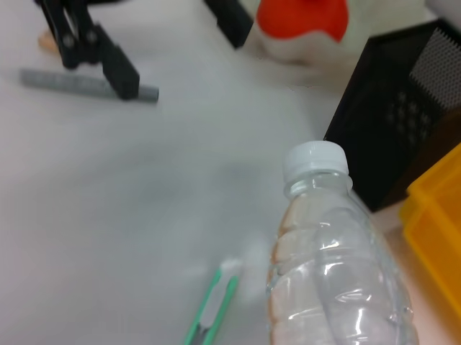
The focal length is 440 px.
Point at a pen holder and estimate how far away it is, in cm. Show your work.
Pixel: (397, 121)
Endpoints: (363, 200), (446, 21)
Size in the image = sqrt((446 - 363)^2 + (200 - 21)^2) = 197 px
Real size ≈ 14.0 cm
Distance from the camera = focal length * real size / size in the image = 440 * 14.0 / 197 = 31.3 cm
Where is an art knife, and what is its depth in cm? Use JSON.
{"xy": [212, 308], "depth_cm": 26.6}
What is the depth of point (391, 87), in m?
0.279
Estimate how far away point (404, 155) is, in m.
0.290
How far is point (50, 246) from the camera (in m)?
0.288
